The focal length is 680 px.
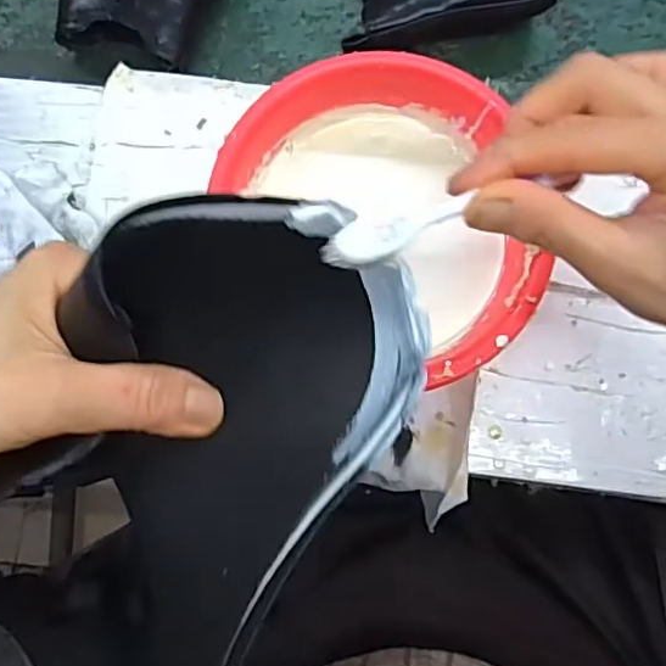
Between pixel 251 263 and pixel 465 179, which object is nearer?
pixel 465 179

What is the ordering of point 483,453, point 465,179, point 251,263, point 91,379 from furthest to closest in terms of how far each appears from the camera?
point 483,453 > point 251,263 > point 465,179 > point 91,379

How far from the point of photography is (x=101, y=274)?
0.723 feet

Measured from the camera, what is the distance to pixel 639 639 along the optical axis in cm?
48.6

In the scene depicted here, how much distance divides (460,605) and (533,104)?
0.323 m

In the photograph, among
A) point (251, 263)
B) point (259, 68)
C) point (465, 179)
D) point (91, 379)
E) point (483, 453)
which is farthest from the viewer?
point (259, 68)

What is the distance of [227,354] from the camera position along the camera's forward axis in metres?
0.352

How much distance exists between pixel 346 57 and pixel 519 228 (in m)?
0.189

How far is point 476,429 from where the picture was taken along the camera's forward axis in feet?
1.474

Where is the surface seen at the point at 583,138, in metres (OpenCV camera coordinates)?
(0.089, -0.071, 0.245)

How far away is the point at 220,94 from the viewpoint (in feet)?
1.493

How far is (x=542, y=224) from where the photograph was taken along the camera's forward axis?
0.253m

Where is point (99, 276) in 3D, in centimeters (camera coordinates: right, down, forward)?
(-7.7, -1.9, 22.0)

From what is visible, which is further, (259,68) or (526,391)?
(259,68)

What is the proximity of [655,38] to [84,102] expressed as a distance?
0.418 m

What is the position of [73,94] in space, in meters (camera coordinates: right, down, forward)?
(-0.182, -0.168, 0.455)

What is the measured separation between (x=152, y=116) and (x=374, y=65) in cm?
16.3

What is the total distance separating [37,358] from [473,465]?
0.973 ft

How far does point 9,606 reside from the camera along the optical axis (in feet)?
0.889

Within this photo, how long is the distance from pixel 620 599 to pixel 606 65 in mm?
377

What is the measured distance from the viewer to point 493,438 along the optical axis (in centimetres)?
44.8

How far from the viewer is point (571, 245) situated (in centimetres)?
25.5

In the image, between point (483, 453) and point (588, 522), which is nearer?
point (483, 453)
